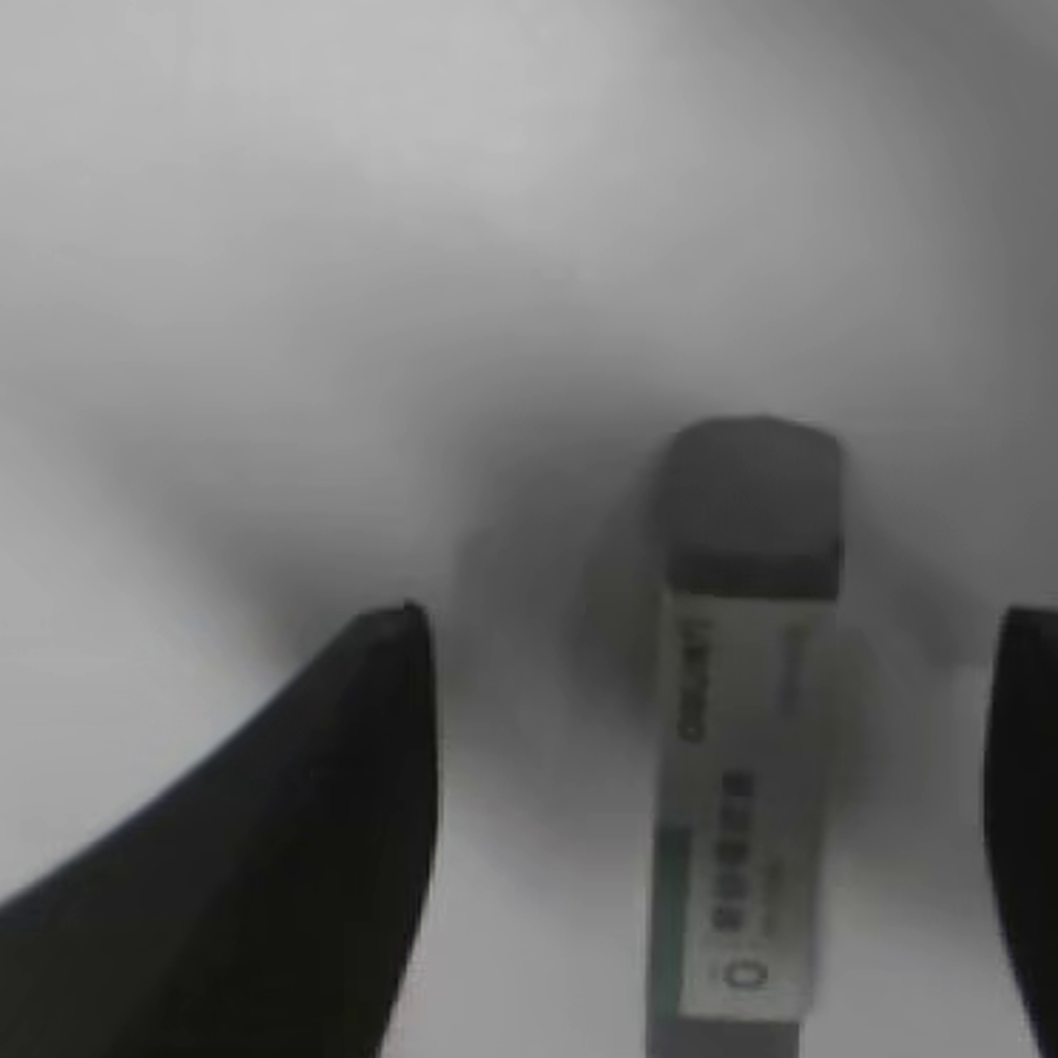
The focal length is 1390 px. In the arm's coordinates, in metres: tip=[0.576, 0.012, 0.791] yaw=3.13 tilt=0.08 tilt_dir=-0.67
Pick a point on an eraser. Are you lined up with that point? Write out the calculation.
Eraser: at (743, 746)
Spot straight below the gripper: (706, 673)
Offset right in the image ≈ 0.003 m
Offset up in the image ≈ -0.008 m
Image right, in the arm's axes = (cos(yaw), sin(yaw)) = (cos(3.13), sin(3.13)) = (-1.000, 0.012)
Image up, in the arm's axes = (-sin(yaw), cos(yaw)) = (-0.012, -1.000)
Move = offset right * image right + offset up * image up = 0.003 * (-1.000, 0.012) + (-0.008) * (-0.012, -1.000) = (-0.003, 0.008) m
New position = tip + move = (0.576, 0.012) + (-0.003, 0.008) = (0.573, 0.020) m
Length of the move = sqrt((-0.003)^2 + 0.008^2) = 0.009 m
Lined up (within 0.02 m)? 0.009 < 0.02, so yes
